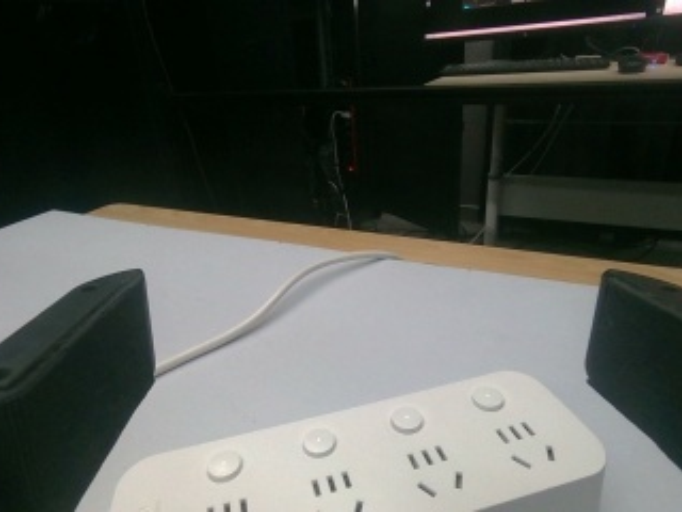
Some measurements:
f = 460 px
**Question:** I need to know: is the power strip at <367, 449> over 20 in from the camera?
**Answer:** Nope

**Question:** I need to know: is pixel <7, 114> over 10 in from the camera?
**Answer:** Yep

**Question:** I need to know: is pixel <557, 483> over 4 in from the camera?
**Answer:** Yep

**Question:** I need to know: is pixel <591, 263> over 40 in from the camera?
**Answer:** Nope

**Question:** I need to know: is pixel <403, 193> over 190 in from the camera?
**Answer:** Nope

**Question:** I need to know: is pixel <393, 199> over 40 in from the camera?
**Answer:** Yep

